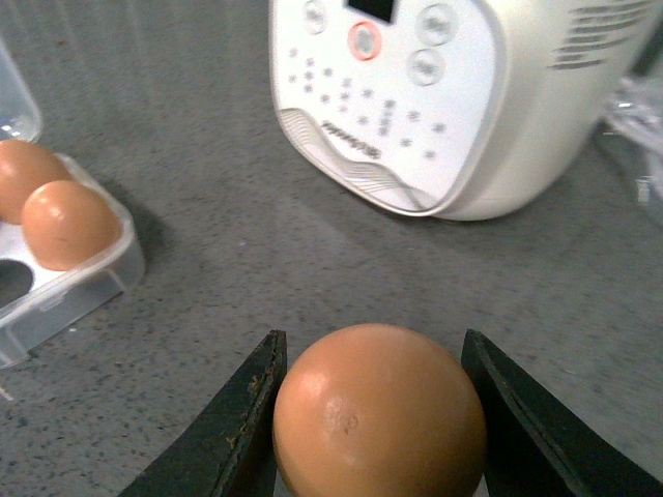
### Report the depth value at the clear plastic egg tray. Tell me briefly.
Around 7.3 inches.

